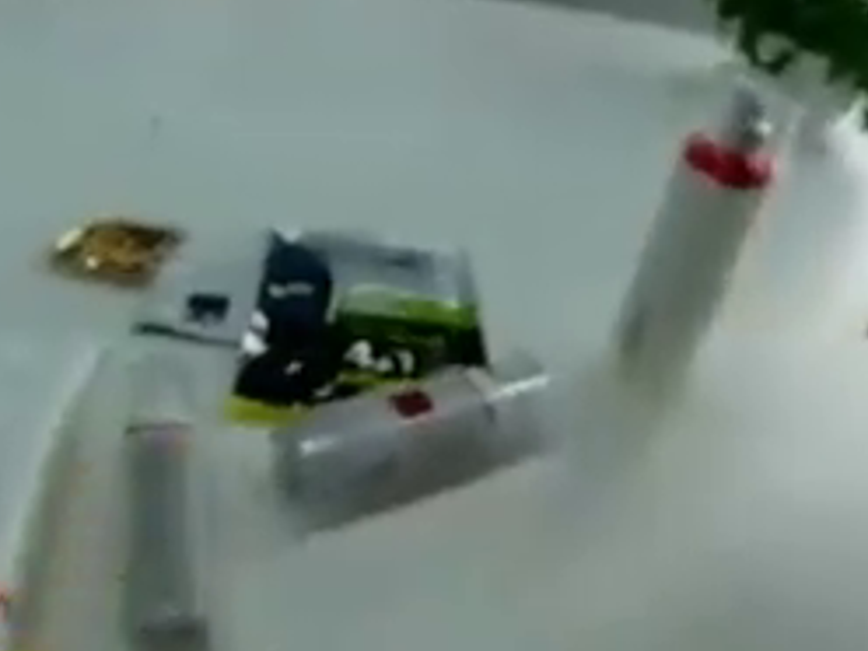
Prompt: Sweeping upward from the bottom border of the picture, would the bottle at pixel 726,169 be reached before the potted plant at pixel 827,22?
Response: yes

Prompt: Suppose the bottle at pixel 726,169 and the potted plant traded spots. Would the bottle at pixel 726,169 then be nearer the camera than the potted plant?
Response: no

Prompt: In pixel coordinates where y counts downward from the top row, which of the potted plant or the bottle at pixel 726,169 has the larger y value?
Response: the bottle

Prompt: Would the camera flash's light be stronger by the time it reached the bottle at pixel 726,169 than at the potted plant?
Response: yes

